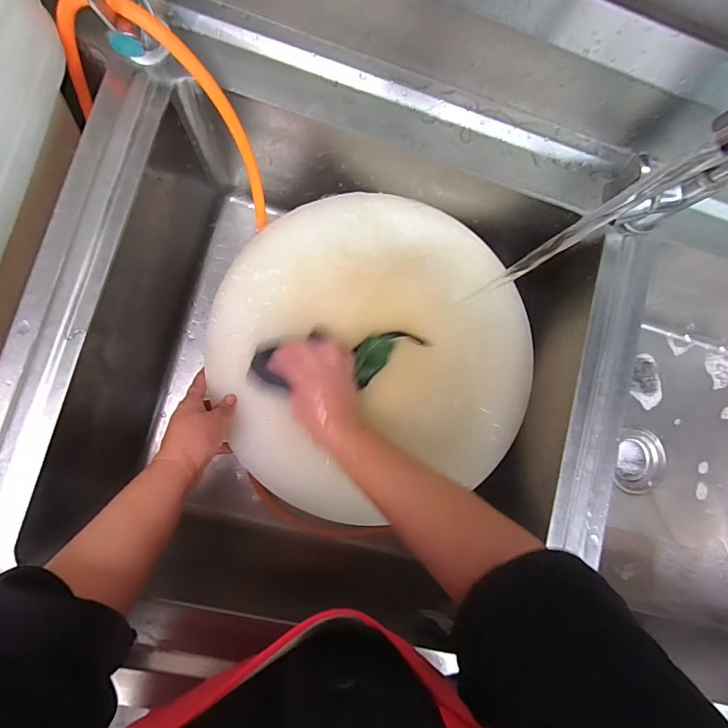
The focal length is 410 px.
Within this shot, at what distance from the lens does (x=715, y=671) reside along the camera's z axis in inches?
27.27

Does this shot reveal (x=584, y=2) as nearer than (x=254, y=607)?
Yes

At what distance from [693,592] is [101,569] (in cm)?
90.4

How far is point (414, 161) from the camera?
1.569 feet

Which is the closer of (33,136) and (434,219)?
(33,136)

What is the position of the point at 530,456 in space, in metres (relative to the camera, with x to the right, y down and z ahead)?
(0.205, 0.115, 0.508)

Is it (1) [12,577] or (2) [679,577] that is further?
(2) [679,577]

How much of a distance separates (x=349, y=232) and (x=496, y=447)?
337 mm

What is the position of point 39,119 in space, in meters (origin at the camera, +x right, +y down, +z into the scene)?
(-0.295, -0.222, 0.373)

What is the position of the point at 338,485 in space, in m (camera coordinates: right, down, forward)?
(-0.032, 0.149, 0.506)

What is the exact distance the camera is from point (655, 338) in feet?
2.49

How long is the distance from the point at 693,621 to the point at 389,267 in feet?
2.64

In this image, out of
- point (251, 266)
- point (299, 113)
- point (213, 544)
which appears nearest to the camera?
point (299, 113)

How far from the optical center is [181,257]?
57.8 centimetres

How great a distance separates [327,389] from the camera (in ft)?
1.50

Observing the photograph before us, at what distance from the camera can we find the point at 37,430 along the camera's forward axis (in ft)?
1.23

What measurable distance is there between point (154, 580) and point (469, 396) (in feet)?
1.52

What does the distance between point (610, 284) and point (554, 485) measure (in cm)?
23.7

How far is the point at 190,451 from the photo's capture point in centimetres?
40.5

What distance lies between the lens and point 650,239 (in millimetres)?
487

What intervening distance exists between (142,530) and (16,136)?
1.164 feet

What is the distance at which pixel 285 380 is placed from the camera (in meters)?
0.47

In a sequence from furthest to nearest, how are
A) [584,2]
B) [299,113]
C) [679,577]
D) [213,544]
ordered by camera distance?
[679,577], [213,544], [299,113], [584,2]
